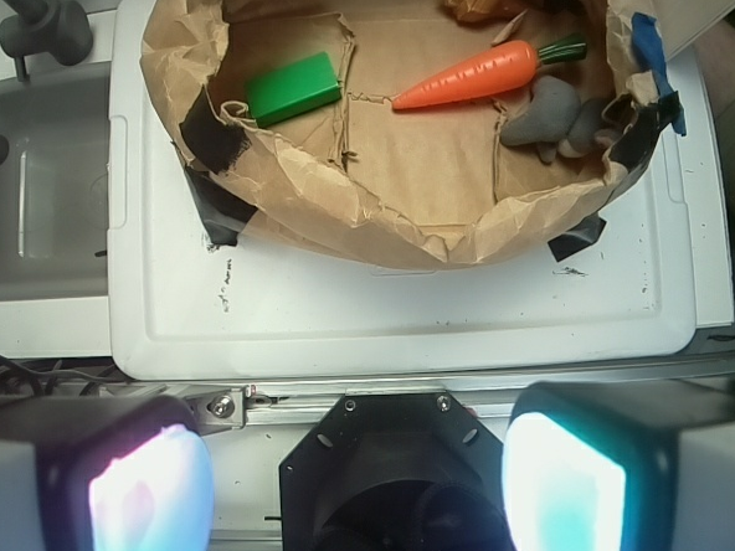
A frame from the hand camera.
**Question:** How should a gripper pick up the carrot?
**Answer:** Grip across its thick middle

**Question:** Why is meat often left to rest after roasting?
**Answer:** So it keeps its juices

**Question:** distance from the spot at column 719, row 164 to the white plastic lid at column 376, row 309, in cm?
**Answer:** about 28.0 cm

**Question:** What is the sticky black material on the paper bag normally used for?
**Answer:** Holding or sealing things together

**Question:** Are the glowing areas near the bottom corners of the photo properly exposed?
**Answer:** No, they are overexposed

